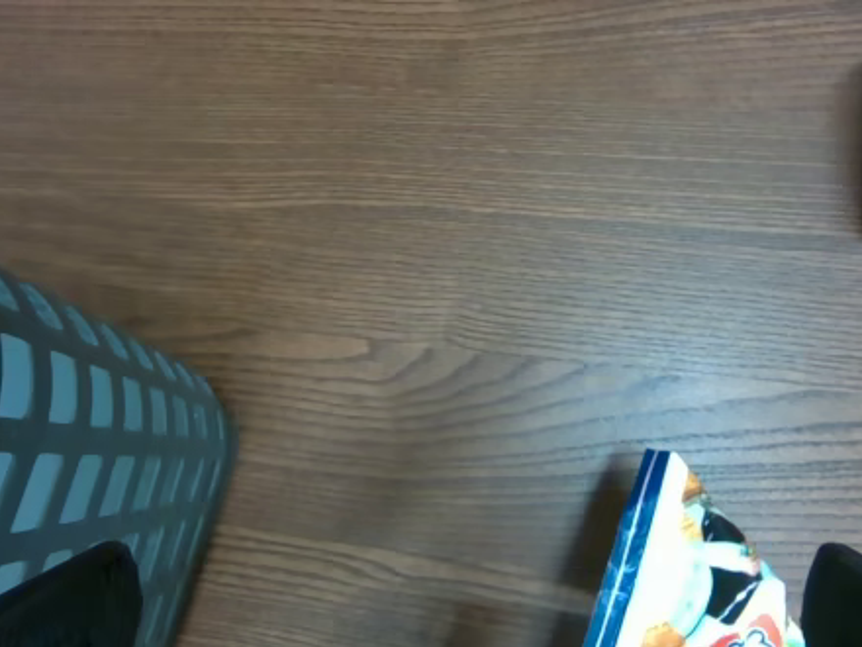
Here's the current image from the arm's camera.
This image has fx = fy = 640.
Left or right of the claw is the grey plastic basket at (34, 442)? Left.
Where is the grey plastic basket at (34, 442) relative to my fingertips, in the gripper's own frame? Left: 132 mm, then down: 39 mm, then forward: 94 mm.
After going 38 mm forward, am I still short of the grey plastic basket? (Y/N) Y.
